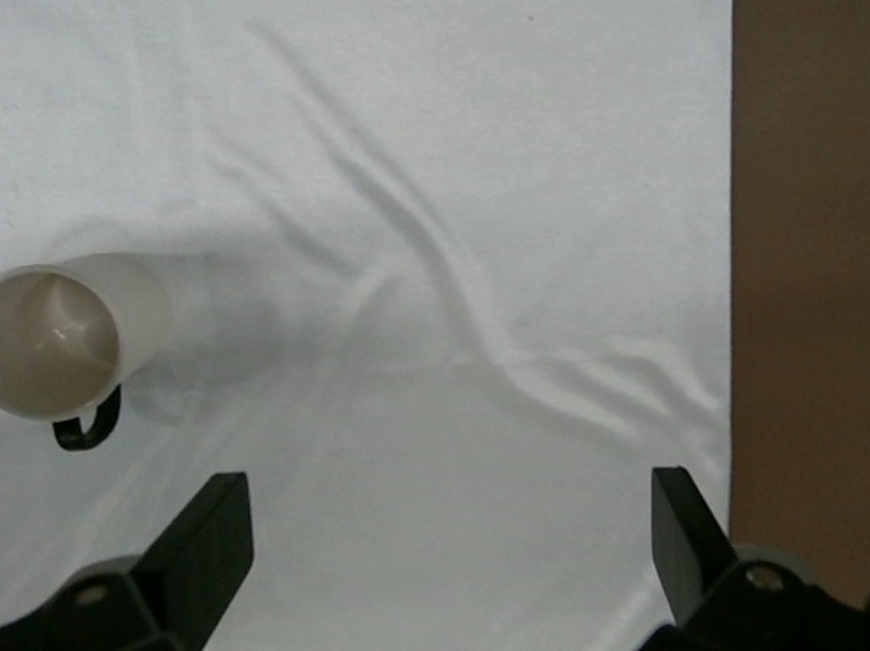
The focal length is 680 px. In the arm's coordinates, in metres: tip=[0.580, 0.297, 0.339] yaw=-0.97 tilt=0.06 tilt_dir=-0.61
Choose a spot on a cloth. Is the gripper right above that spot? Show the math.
Cloth: pixel (407, 145)
Spot straight below the gripper: (452, 269)
Offset right in the picture ≈ -0.031 m
Offset up in the picture ≈ 0.091 m
Picture right, in the arm's axes = (cos(yaw), sin(yaw)) = (cos(-0.97), sin(-0.97)) = (0.565, -0.825)
Picture up, in the arm's axes = (-sin(yaw), cos(yaw)) = (0.825, 0.565)
Move = offset right × picture right + offset up × picture up = -0.031 × (0.565, -0.825) + 0.091 × (0.825, 0.565) = (0.058, 0.077) m
Goal = tip + move = (0.580, 0.297) + (0.058, 0.077) = (0.638, 0.374) m
Distance to move = √(0.058² + 0.077²) = 0.096 m
Lined up (within 0.02 m)? 0.096 ≥ 0.02, so no
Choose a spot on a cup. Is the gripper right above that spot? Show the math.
Cup: pixel (55, 335)
Spot straight below the gripper: (452, 269)
Offset right in the picture ≈ -0.282 m
Offset up in the picture ≈ -0.038 m
Picture right, in the arm's axes = (cos(yaw), sin(yaw)) = (cos(-0.97), sin(-0.97)) = (0.565, -0.825)
Picture up, in the arm's axes = (-sin(yaw), cos(yaw)) = (0.825, 0.565)
Move = offset right × picture right + offset up × picture up = -0.282 × (0.565, -0.825) + (-0.038) × (0.825, 0.565) = (-0.191, 0.211) m
Goal = tip + move = (0.580, 0.297) + (-0.191, 0.211) = (0.389, 0.508) m
Distance to move = √((-0.191)² + 0.211²) = 0.285 m
Lined up (within 0.02 m)? 0.285 ≥ 0.02, so no
